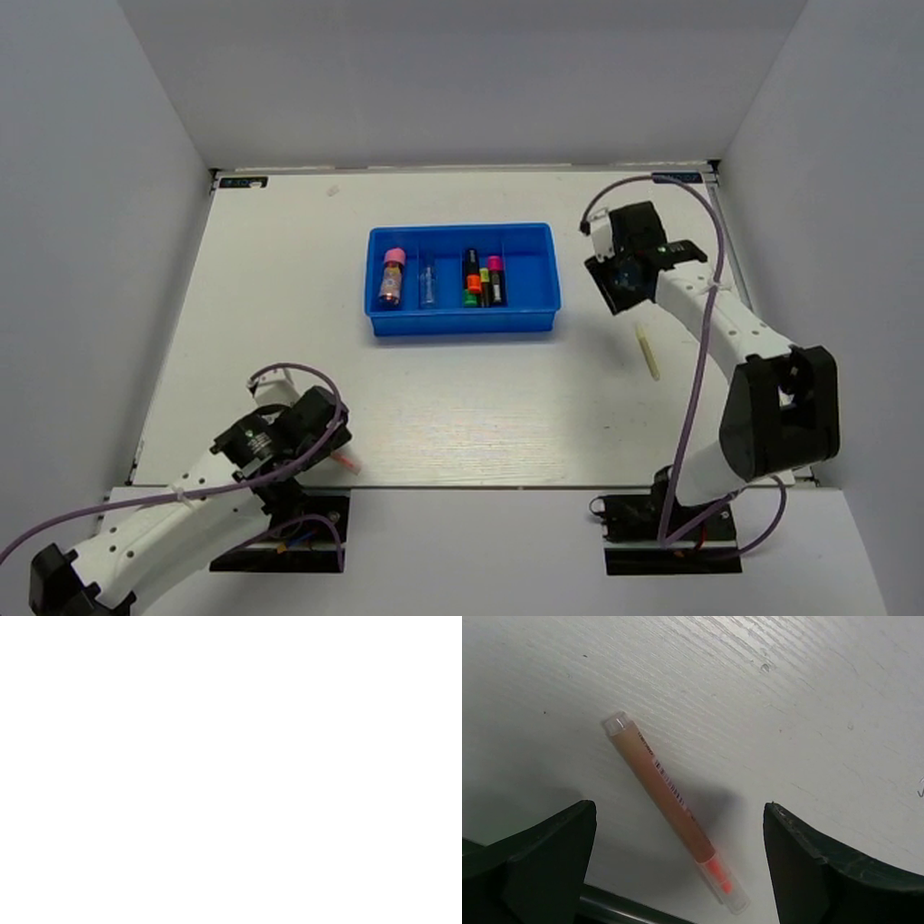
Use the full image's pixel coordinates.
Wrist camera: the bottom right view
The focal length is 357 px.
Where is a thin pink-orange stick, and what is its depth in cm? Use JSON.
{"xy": [675, 808], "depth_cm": 16.2}
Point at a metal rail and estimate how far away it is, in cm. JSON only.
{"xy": [635, 916], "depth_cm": 18.8}
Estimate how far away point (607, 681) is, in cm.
14.8
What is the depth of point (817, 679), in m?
0.163
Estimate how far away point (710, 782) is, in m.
0.171
